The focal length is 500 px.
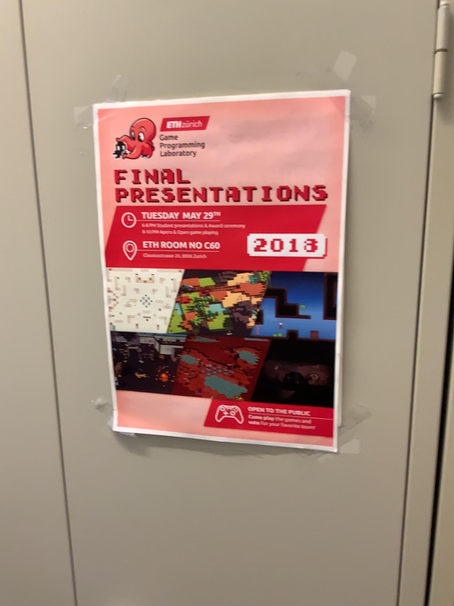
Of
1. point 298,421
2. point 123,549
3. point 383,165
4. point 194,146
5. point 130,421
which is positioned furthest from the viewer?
point 123,549

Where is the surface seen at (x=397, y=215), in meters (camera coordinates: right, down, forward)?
(0.19, -0.09, 0.55)

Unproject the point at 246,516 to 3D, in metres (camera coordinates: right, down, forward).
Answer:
(0.03, 0.30, 0.68)

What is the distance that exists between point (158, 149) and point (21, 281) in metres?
0.27

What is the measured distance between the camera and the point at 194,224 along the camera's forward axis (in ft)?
1.97

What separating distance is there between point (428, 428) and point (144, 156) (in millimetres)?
466

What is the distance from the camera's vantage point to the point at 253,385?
627 mm

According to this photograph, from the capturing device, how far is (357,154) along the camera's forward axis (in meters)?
0.55

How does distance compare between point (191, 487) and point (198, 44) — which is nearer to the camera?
point (198, 44)

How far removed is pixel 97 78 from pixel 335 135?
0.29m

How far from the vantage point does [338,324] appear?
0.59 meters

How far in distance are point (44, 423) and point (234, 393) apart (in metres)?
0.29

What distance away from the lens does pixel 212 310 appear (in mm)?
617

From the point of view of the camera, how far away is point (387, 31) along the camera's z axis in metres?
0.52

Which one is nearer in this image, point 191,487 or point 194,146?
point 194,146

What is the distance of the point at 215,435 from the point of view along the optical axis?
25.9 inches

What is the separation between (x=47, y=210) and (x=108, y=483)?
39 cm

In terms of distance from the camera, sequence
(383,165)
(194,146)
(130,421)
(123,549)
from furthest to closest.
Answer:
(123,549), (130,421), (194,146), (383,165)

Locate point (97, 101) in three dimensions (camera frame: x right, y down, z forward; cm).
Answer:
(-16, -23, 60)

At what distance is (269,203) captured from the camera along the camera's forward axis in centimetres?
58

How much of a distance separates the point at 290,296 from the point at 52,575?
586 mm

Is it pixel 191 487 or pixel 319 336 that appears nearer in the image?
pixel 319 336

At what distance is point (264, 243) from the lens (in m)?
0.59
